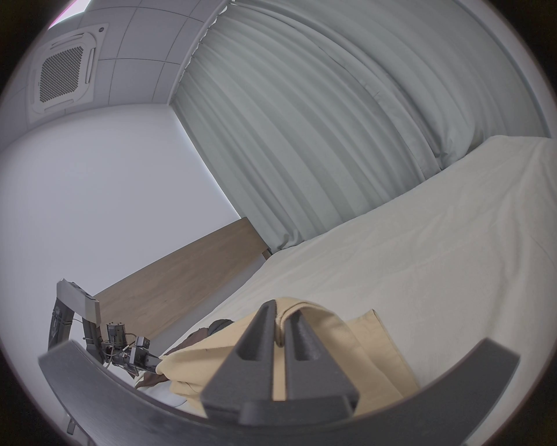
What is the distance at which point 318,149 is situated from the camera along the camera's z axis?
92.2 centimetres

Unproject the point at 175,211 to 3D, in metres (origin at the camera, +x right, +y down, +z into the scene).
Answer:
(-0.857, -0.108, 1.117)

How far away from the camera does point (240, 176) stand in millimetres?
1326

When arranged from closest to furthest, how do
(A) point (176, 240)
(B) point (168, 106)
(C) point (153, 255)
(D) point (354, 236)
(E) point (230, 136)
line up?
1. (D) point (354, 236)
2. (C) point (153, 255)
3. (A) point (176, 240)
4. (E) point (230, 136)
5. (B) point (168, 106)

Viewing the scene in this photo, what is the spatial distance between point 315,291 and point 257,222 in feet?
3.346

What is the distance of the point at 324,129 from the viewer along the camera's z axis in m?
0.847

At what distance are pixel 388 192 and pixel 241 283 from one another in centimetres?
124.8

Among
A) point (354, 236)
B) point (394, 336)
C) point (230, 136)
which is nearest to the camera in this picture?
point (394, 336)

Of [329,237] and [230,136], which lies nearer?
[329,237]

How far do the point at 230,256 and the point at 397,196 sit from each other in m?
1.302

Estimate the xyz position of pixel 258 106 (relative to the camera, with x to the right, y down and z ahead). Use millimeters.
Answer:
(-151, -957, 1024)

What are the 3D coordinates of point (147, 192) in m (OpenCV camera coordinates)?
(-1.083, -0.262, 1.001)

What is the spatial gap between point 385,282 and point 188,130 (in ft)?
7.014

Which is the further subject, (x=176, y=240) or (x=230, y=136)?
(x=230, y=136)

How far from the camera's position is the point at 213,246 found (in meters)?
1.157

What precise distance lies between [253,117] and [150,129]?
49.52 inches

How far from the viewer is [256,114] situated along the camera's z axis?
1035 millimetres

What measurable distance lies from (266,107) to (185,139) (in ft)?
3.645

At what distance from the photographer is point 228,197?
1.481m

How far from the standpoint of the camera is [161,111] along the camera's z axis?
1368 millimetres

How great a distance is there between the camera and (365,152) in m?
0.792

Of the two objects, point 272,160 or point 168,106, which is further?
point 168,106

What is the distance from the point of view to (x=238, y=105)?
3.436 ft
